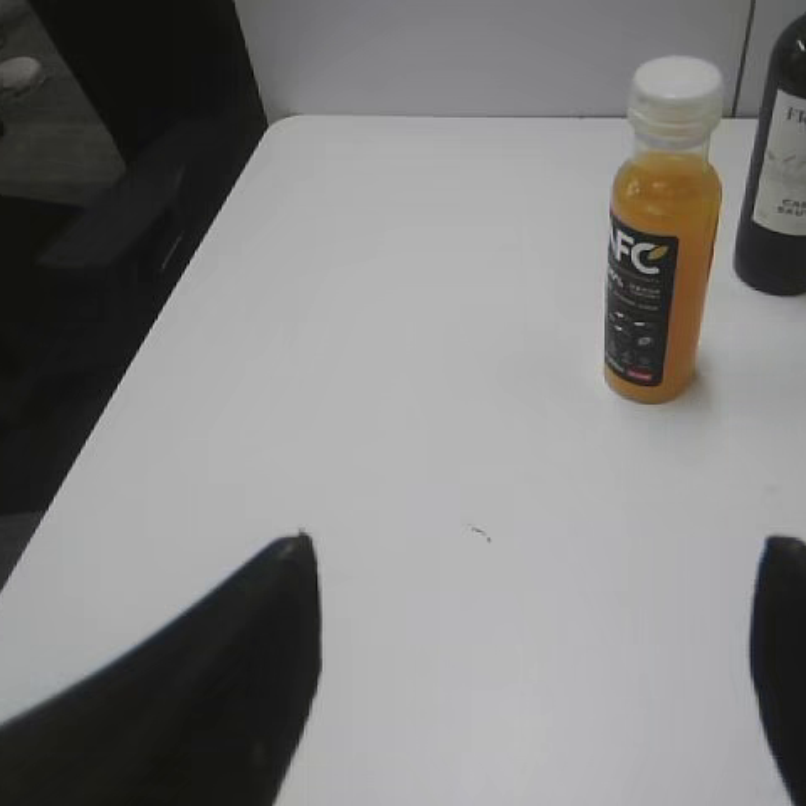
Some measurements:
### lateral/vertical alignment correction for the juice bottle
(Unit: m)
right 0.062 meters, then up 0.001 meters

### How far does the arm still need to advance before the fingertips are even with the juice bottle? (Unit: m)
around 0.281 meters

